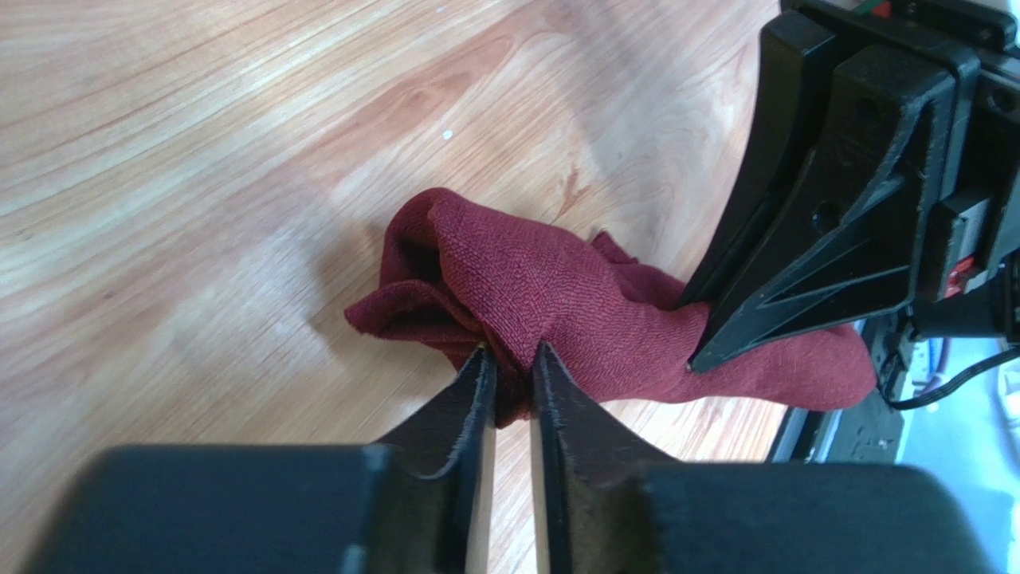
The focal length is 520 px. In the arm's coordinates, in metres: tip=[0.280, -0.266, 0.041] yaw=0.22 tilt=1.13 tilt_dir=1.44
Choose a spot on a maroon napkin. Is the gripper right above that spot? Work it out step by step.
Maroon napkin: at (494, 277)
Going straight down, the gripper lands at: (456, 358)
Error right in the picture ≈ -0.016 m, after correcting for the viewing angle (in raw pixels, the point is right of the landing spot)
Error up in the picture ≈ 0.020 m
Picture right, in the arm's axes = (cos(yaw), sin(yaw)) = (cos(0.22), sin(0.22)) = (0.976, 0.218)
Picture up, in the arm's axes = (-sin(yaw), cos(yaw)) = (-0.218, 0.976)
Move = error right * picture right + error up * picture up = -0.016 * (0.976, 0.218) + 0.020 * (-0.218, 0.976) = (-0.020, 0.016) m
New position = tip + move = (0.280, -0.266) + (-0.020, 0.016) = (0.260, -0.250) m
Length of the move = sqrt((-0.020)^2 + 0.016^2) = 0.026 m
Lined up (within 0.02 m)? 0.026 >= 0.02, so no
